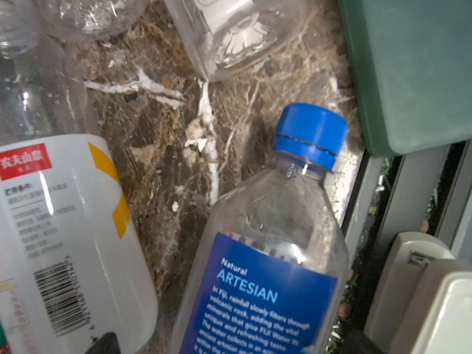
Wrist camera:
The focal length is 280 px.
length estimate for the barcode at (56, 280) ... 1.0in.
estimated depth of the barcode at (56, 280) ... 4.4in.
